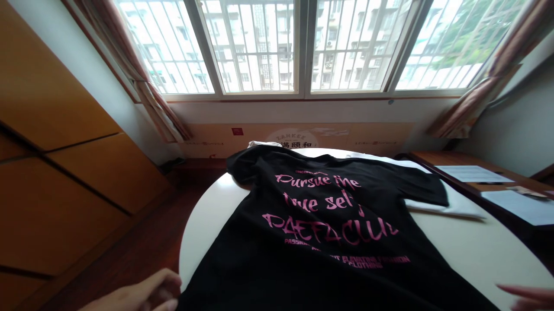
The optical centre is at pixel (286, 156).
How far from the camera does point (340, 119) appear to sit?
4.310 ft

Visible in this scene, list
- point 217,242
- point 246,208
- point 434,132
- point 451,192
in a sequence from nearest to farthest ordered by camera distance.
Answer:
point 217,242, point 246,208, point 451,192, point 434,132

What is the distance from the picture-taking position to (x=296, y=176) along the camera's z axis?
1.626ft

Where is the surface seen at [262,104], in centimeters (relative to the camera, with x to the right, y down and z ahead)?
(-22.2, -63.6, 127.7)

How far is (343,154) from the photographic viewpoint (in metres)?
0.667

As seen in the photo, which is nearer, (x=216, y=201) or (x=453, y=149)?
(x=216, y=201)

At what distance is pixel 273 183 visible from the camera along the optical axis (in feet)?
1.418

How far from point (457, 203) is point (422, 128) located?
1269mm

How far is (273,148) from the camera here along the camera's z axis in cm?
58.5

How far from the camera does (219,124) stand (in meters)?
1.414

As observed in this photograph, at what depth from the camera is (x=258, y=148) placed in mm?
565

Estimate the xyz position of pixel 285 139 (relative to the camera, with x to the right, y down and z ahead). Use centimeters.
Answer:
(-1.8, -22.7, 143.7)

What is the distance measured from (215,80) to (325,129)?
3.636 ft

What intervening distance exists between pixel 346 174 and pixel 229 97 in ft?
4.341

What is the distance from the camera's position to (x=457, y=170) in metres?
0.950

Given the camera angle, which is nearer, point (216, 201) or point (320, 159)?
point (216, 201)

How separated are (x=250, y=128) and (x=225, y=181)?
3.359ft

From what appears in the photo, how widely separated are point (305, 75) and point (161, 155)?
5.861ft

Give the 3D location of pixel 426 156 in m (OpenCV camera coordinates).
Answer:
(1.184, 0.005, 1.170)

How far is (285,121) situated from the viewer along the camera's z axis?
1.363 m

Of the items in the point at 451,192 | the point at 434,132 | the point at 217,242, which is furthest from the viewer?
the point at 434,132

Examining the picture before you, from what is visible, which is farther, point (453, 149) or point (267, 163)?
point (453, 149)

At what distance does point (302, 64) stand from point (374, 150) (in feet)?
4.130
